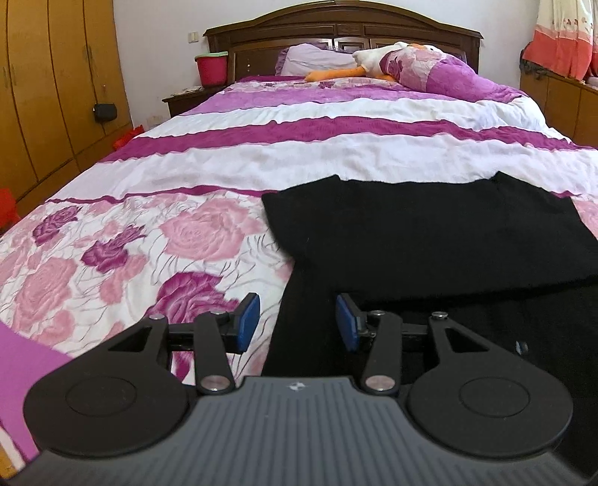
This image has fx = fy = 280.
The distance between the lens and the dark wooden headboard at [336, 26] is 63.3 inches.
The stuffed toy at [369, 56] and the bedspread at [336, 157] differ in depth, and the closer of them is the bedspread.
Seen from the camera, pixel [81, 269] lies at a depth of 10.0 inches.
